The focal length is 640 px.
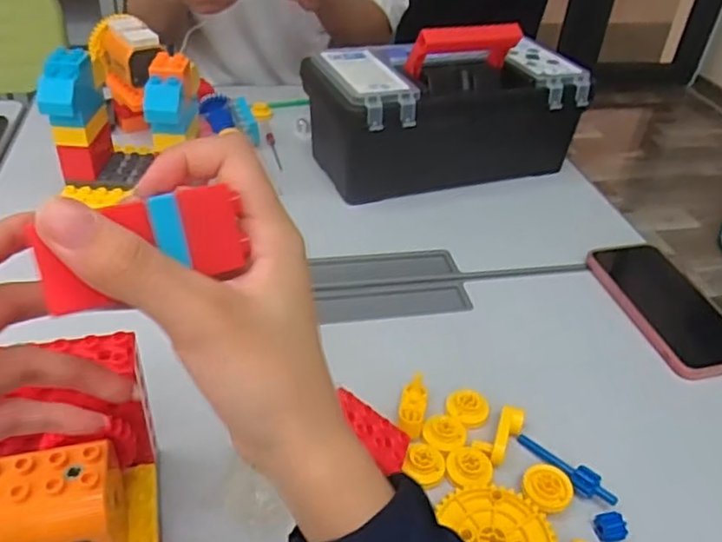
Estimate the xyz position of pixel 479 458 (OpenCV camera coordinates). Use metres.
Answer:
(0.082, 0.130, 0.446)

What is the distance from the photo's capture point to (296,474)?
0.737 ft

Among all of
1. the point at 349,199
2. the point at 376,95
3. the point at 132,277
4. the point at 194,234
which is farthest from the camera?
the point at 349,199

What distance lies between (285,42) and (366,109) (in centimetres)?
53.1

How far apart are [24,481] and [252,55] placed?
895mm

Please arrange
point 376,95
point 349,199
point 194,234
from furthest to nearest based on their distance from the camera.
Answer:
point 349,199 > point 376,95 > point 194,234

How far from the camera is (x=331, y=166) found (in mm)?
734

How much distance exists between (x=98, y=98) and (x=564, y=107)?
0.497 meters

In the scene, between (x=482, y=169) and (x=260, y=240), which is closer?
(x=260, y=240)

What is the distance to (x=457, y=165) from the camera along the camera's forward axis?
0.733 metres

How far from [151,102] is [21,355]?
383 millimetres

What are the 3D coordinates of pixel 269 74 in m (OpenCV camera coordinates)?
(-0.158, -0.338, 1.107)

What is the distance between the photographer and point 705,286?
172.8 centimetres

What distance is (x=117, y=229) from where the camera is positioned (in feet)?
0.676

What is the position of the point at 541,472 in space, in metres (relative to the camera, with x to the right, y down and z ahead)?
(0.123, 0.136, 0.437)

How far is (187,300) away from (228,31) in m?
0.955

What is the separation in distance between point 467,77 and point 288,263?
53.6 centimetres

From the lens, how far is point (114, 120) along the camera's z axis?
803 mm

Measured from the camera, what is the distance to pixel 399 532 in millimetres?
231

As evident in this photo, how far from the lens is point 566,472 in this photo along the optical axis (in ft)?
1.442

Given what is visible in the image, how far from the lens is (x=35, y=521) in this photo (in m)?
0.310

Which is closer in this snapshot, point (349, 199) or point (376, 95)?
point (376, 95)

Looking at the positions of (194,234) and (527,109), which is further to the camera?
(527,109)
